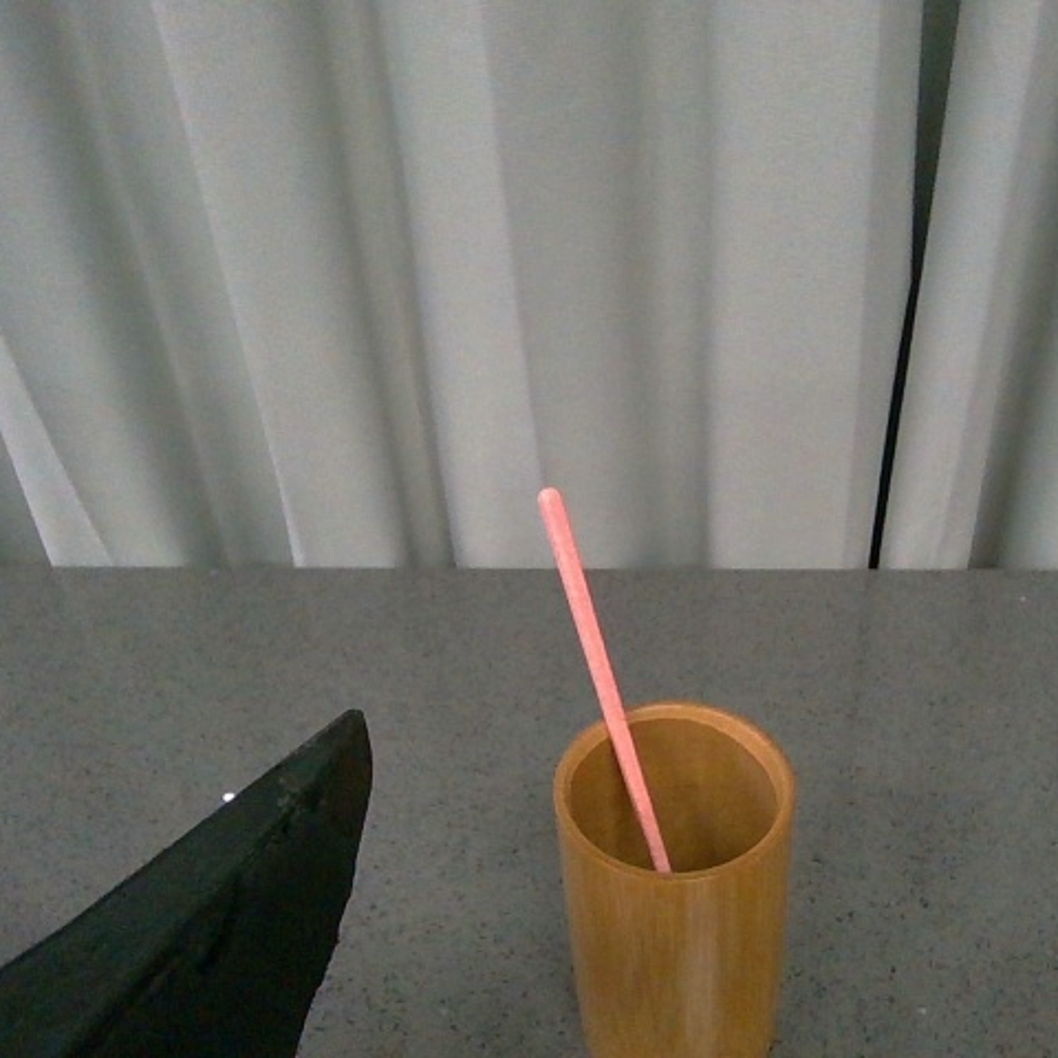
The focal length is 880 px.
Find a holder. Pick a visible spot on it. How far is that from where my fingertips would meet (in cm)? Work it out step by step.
Where the fingertips would meet: pixel (710, 737), depth ~ 10.0 cm
Holder: pixel (675, 951), depth ~ 27.9 cm
Forward = object depth - fingertip depth = 27.9 - 10.0 = 17.9 cm
Right of the fingertips ~ 0.3 cm
Down from the fingertips ~ 10.9 cm
Total distance = sqrt(forward**2 + right**2 + down**2) = sqrt(17.9**2 + 0.3**2 + 10.9**2) = 21.0 cm
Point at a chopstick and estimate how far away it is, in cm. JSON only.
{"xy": [602, 686], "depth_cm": 31.6}
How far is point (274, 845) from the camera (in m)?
0.077
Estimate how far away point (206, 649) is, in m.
0.592
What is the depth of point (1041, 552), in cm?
66.7
